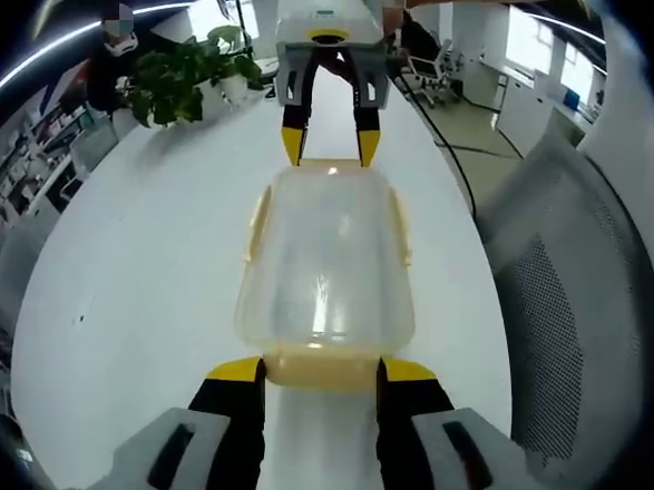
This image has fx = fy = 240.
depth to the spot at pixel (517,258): 22.6 centimetres
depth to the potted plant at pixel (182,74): 36.7 centimetres
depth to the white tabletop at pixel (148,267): 26.6 centimetres
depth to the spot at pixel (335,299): 18.1 centimetres
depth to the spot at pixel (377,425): 15.2 centimetres
